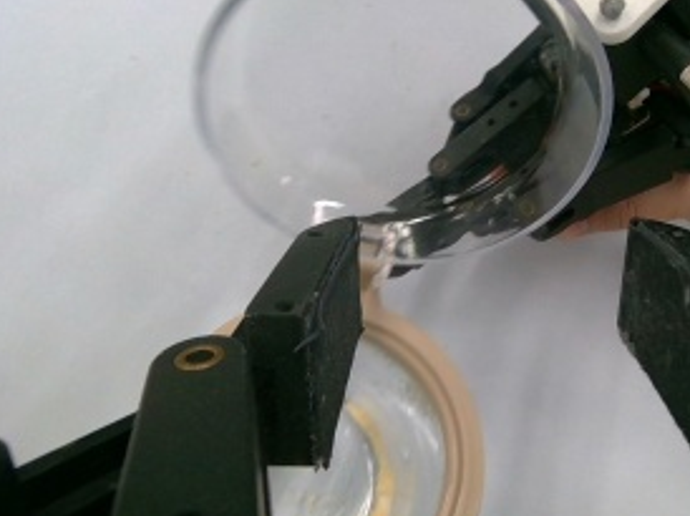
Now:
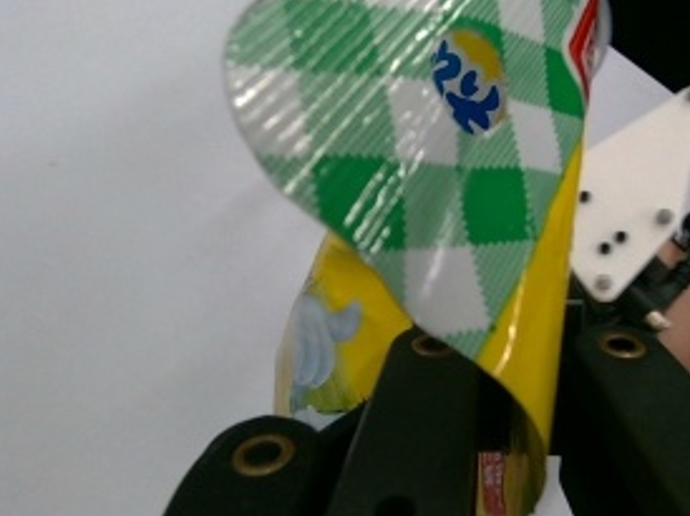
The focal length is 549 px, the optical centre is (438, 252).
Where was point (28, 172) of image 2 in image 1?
out of view
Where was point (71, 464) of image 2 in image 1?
out of view
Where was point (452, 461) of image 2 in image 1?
on the gripper
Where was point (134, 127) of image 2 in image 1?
out of view
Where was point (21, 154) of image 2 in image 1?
out of view
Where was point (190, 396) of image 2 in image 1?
out of view
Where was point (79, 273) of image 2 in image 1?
out of view
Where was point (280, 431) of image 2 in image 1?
on the gripper
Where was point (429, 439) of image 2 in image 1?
on the gripper
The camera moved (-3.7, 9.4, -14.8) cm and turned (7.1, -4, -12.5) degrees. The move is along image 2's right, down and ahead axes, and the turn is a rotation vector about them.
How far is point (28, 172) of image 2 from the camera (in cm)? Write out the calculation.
In image 1: out of view, so can't triangulate
Estimated depth ≈ 28.7 cm
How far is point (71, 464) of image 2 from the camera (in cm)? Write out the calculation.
In image 1: out of view, so can't triangulate
Estimated depth ≈ 23.4 cm
